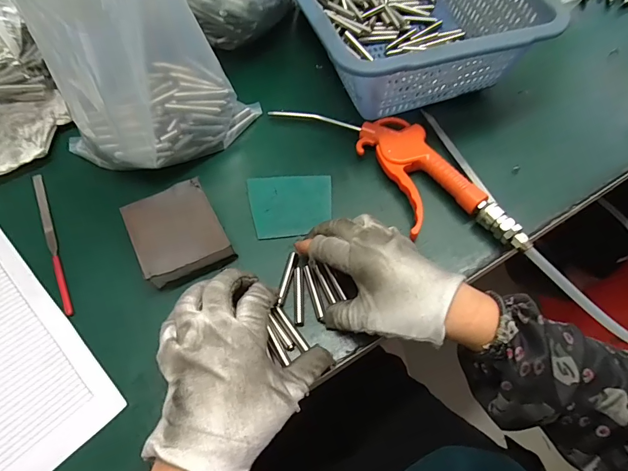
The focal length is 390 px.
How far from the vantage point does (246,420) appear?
0.789 feet

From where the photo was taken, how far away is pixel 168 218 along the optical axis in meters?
0.34

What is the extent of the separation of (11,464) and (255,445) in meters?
0.17

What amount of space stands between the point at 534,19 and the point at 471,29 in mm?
94

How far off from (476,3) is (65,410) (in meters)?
0.55

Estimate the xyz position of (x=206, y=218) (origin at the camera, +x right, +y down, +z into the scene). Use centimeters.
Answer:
(-8.9, -1.4, 33.7)

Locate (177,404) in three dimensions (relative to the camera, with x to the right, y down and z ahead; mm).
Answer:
(-84, 105, 250)

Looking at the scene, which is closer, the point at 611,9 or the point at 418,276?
the point at 418,276

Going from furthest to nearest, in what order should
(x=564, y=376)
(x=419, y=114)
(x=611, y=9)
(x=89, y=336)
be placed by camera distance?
1. (x=611, y=9)
2. (x=419, y=114)
3. (x=89, y=336)
4. (x=564, y=376)

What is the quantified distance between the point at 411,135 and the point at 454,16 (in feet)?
0.69

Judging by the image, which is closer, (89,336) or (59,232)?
(89,336)

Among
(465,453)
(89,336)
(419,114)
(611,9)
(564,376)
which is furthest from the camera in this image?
(611,9)

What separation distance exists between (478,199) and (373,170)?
10.3 centimetres

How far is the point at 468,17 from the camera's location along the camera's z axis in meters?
0.45

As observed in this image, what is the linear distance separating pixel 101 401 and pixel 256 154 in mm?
255

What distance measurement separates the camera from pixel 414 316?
0.818 ft

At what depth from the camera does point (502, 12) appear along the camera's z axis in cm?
40.2

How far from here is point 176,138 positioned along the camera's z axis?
0.37 m

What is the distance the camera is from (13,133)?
0.41 meters

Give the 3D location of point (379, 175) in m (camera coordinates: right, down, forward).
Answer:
(0.066, -0.059, 0.376)

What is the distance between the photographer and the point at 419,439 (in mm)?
488

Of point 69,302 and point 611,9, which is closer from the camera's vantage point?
point 69,302

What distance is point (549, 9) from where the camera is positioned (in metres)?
0.35
